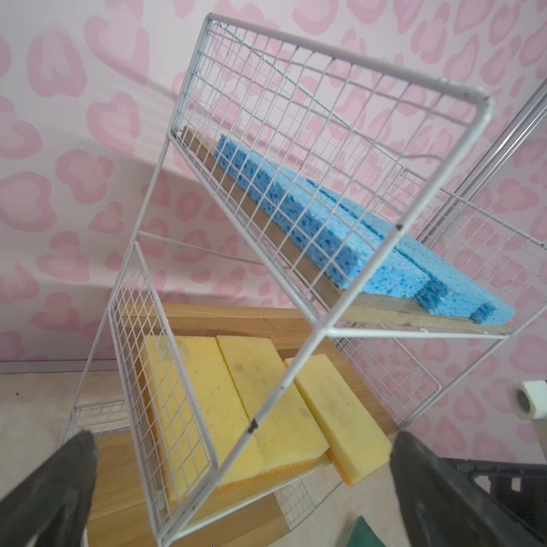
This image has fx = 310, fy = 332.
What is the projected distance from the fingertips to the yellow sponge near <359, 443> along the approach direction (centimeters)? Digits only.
12.2
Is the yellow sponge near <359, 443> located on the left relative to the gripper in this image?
nope
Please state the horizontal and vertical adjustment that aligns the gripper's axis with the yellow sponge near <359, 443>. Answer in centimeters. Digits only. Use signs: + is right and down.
[11.2, 16.7]
